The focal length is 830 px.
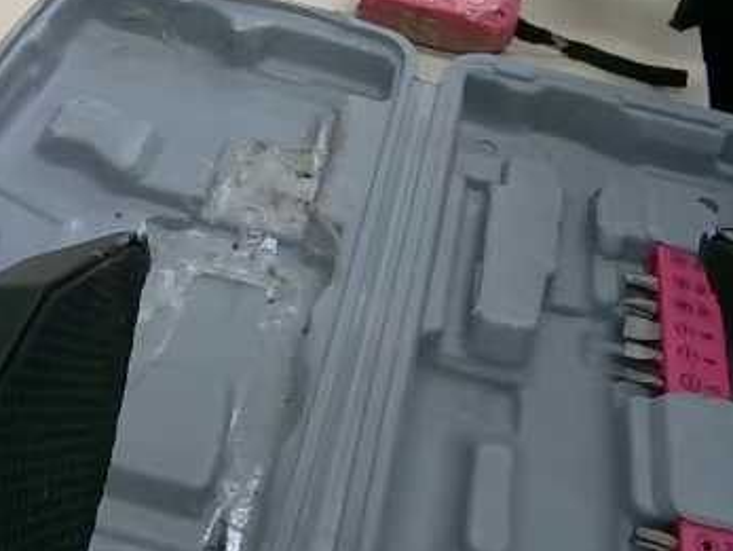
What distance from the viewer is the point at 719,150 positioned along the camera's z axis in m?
0.26

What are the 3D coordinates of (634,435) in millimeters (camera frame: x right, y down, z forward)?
(61, 36, 194)

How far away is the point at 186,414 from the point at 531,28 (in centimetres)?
20.2

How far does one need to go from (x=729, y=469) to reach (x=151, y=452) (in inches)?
4.92

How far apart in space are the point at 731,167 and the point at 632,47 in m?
0.08

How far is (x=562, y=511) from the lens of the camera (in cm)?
18.7

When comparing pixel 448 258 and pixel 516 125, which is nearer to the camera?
pixel 448 258

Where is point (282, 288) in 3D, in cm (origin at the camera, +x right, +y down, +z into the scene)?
(-2.2, 0.3, 21.3)

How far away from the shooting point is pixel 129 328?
3.81 inches

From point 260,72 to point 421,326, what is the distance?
0.11 meters

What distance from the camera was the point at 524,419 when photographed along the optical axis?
0.20 metres

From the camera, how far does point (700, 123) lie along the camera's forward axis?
26.0cm

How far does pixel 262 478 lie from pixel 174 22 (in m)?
0.16

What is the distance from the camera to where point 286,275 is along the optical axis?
216mm

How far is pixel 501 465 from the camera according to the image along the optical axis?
18.9cm

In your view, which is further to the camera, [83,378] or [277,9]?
[277,9]

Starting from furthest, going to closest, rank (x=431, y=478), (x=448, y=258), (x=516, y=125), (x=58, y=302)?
(x=516, y=125), (x=448, y=258), (x=431, y=478), (x=58, y=302)

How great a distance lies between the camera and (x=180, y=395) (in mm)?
191

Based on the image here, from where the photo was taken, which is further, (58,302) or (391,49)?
(391,49)

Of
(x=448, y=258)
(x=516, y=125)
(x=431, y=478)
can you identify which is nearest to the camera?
(x=431, y=478)

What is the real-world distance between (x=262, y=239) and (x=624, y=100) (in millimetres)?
125

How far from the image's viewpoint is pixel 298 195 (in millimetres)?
233

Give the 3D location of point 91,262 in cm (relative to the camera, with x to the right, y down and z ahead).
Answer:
(-2.8, -0.1, 8.5)
